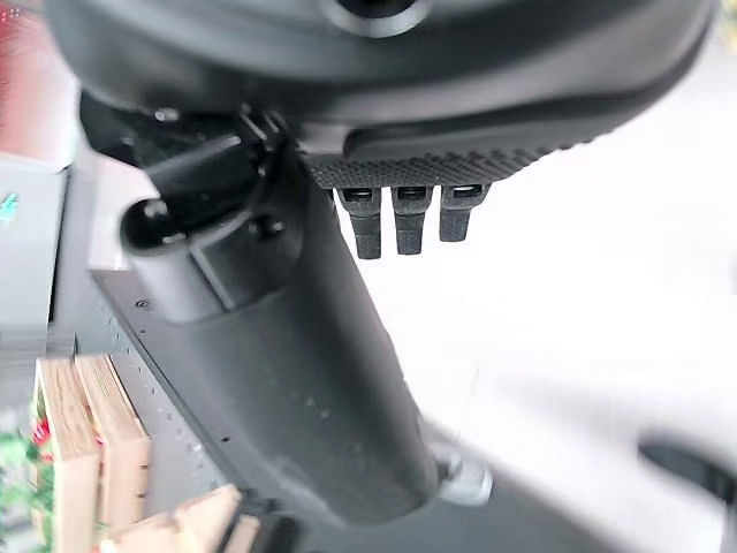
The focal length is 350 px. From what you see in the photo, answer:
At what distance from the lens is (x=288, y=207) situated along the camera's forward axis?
0.201 feet

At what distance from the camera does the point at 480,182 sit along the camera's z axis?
0.265ft

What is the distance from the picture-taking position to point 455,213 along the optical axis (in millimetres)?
136

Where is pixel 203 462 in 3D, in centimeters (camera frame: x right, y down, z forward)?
(-26.2, 27.9, 55.1)

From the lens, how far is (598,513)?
0.553 m

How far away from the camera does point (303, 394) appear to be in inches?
2.93

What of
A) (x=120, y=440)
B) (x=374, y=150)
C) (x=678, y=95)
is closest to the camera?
(x=374, y=150)

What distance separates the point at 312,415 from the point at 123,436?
0.828 meters

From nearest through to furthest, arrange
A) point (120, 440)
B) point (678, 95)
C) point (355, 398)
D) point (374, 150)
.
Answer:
point (374, 150)
point (355, 398)
point (678, 95)
point (120, 440)

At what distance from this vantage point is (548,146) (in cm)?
5.8

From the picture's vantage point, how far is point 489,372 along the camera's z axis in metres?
0.669

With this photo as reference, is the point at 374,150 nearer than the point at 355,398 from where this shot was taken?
Yes

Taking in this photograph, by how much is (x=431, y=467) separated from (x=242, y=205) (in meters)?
0.111

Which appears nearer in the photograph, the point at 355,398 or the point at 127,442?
the point at 355,398

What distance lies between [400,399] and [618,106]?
0.086 metres

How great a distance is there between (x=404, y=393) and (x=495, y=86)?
0.088m

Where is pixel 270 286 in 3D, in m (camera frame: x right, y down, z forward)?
(-0.017, 0.000, 0.061)

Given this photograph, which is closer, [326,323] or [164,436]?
[326,323]

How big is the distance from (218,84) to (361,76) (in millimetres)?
18

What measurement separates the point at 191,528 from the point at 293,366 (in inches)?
19.83

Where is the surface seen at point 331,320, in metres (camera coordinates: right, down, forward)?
(-0.008, 0.007, 0.073)

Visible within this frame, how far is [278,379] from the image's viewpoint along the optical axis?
0.070m

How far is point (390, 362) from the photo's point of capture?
100mm
